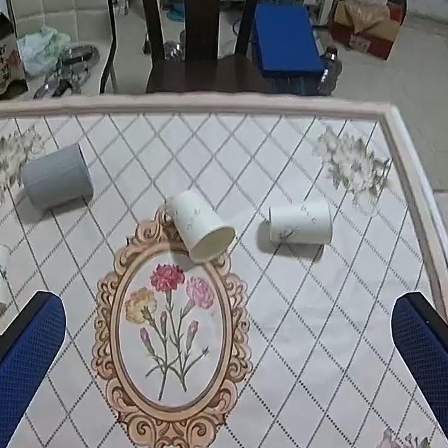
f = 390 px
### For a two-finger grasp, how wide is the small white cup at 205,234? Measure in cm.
6 centimeters.

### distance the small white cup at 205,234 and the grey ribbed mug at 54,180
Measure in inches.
10 inches.

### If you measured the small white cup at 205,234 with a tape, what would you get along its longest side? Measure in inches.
4 inches.

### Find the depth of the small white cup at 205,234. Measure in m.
0.52 meters.

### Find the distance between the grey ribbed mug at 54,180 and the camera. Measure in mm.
550 millimeters.

